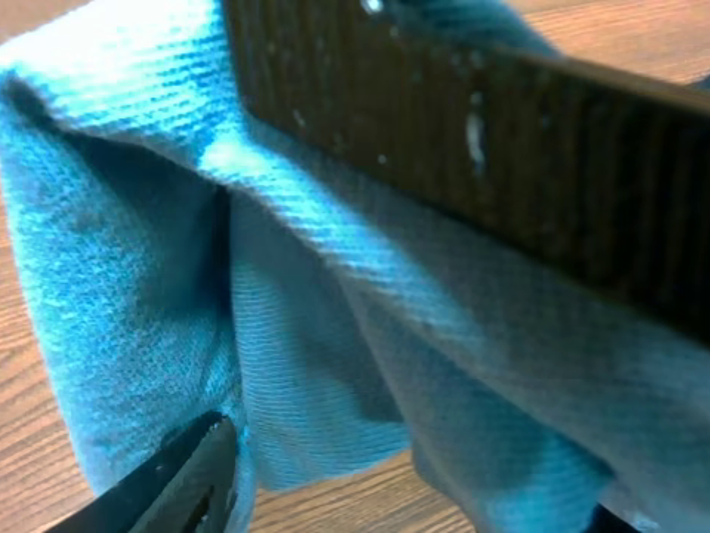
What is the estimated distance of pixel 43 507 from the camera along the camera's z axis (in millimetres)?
283

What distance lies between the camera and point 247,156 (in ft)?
0.157

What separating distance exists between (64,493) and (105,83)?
32.6cm

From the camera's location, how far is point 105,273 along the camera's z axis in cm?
6.1

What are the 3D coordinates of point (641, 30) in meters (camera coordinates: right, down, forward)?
(0.375, -0.310, 0.625)

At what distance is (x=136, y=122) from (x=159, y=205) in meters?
0.018

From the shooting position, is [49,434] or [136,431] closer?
[136,431]

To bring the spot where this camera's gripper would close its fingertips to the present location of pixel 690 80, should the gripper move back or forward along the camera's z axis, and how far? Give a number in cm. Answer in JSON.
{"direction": "forward", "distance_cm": 48.3}

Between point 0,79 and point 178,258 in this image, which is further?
point 178,258

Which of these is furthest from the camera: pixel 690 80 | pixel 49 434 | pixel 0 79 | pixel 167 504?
pixel 690 80

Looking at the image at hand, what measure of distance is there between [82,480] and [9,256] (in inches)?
7.28

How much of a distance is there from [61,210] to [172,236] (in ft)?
0.047

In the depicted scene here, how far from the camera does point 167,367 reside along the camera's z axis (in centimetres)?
7.5

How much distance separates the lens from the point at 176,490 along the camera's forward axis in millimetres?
67

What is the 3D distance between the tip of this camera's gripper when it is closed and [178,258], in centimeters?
5.0

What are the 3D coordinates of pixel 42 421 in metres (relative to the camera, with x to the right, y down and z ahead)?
(-0.202, 0.100, 0.307)

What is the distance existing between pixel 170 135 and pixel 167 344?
3.9 centimetres

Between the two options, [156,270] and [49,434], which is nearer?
[156,270]

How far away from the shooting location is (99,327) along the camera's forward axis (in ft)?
0.213

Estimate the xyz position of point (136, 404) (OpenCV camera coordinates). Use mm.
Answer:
(-34, 21, 74)

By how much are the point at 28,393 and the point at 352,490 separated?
22.3cm

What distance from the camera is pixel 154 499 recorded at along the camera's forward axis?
6.1 centimetres

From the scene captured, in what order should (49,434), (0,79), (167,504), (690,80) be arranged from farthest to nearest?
(690,80) > (49,434) > (167,504) > (0,79)

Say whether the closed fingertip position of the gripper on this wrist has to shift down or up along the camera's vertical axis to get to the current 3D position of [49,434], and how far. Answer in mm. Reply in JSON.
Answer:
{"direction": "down", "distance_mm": 73}

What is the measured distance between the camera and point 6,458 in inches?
11.56

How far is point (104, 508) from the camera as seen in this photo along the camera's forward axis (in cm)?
5.8

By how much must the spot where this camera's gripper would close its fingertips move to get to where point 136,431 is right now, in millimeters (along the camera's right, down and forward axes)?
(-34, -8, -19)
